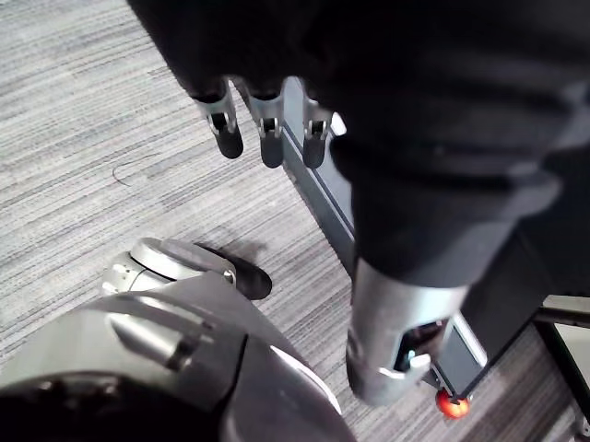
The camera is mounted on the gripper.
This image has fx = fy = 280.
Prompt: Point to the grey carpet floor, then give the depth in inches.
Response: column 84, row 138, 21 in

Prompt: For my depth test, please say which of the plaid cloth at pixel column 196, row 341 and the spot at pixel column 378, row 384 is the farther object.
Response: Not found.

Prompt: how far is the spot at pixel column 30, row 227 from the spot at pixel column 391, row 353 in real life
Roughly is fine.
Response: About 25 in.

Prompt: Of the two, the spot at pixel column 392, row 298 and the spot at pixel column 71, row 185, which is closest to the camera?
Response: The spot at pixel column 392, row 298.

